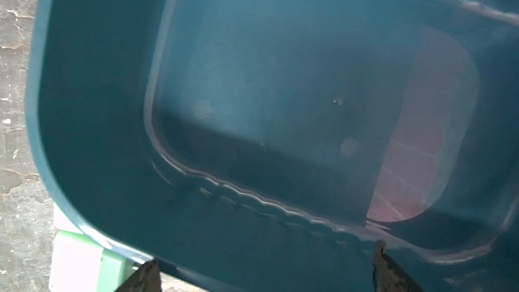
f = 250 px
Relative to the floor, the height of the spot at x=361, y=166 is 0.00 m.
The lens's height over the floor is 0.16 m.
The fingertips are 0.07 m off the floor.
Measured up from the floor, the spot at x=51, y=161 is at 0.06 m.
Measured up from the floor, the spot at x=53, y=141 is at 0.06 m.
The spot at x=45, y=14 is 0.06 m above the floor.
